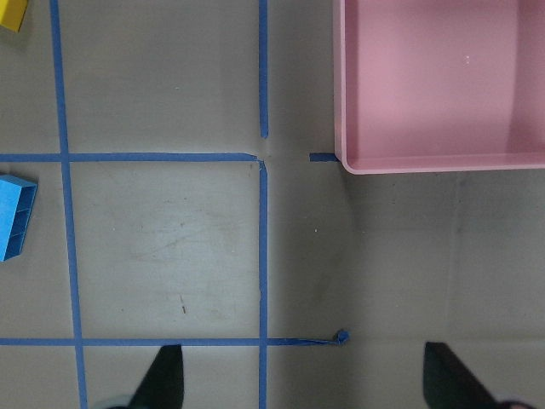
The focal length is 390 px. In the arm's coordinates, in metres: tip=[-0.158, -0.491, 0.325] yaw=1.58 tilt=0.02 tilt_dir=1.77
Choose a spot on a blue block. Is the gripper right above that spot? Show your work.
Blue block: at (18, 192)
Going straight down, the gripper lands at: (282, 222)
Offset right in the image ≈ -0.305 m
Offset up in the image ≈ 0.049 m
Image right, in the arm's axes = (cos(yaw), sin(yaw)) = (cos(1.58), sin(1.58)) = (-0.009, 1.000)
Image up, in the arm's axes = (-sin(yaw), cos(yaw)) = (-1.000, -0.009)
Move = offset right * image right + offset up * image up = -0.305 * (-0.009, 1.000) + 0.049 * (-1.000, -0.009) = (-0.046, -0.305) m
New position = tip + move = (-0.158, -0.491) + (-0.046, -0.305) = (-0.204, -0.796) m
Distance to move = sqrt((-0.046)^2 + (-0.305)^2) = 0.308 m
Lined up (within 0.02 m)? 0.308 >= 0.02, so no
